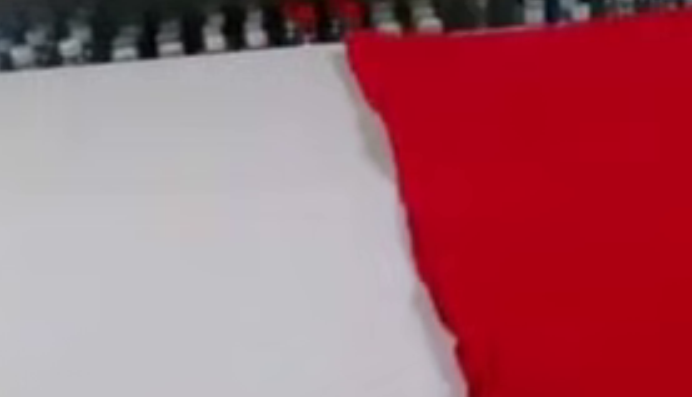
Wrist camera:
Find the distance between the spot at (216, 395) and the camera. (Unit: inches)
11.0 in
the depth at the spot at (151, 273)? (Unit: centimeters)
35.4 cm
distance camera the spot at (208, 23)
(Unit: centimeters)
148.9 cm
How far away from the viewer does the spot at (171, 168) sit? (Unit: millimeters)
448 mm
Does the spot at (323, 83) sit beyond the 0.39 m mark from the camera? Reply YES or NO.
YES
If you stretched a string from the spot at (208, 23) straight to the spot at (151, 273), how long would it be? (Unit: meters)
1.190 m
